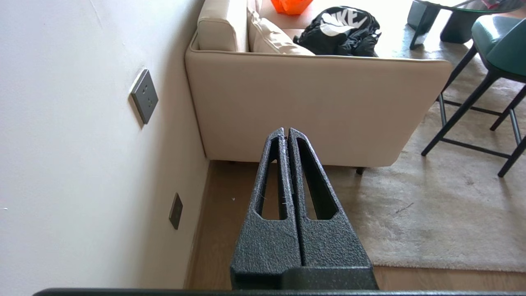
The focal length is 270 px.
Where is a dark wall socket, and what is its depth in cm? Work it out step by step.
Position in the image: (176, 211)
Endpoints: (172, 225), (179, 197)
Apparent size = sqrt((179 - 172)^2 + (225 - 197)^2) = 29 px
Actual size ≈ 8.5 cm
Depth = focal length * actual size / apparent size = 270 * 8.5 / 29 = 79.1 cm
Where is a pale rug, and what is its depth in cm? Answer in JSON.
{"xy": [437, 213], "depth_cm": 121.8}
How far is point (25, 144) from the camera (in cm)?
28.0
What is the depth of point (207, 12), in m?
0.78
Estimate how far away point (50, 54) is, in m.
0.31
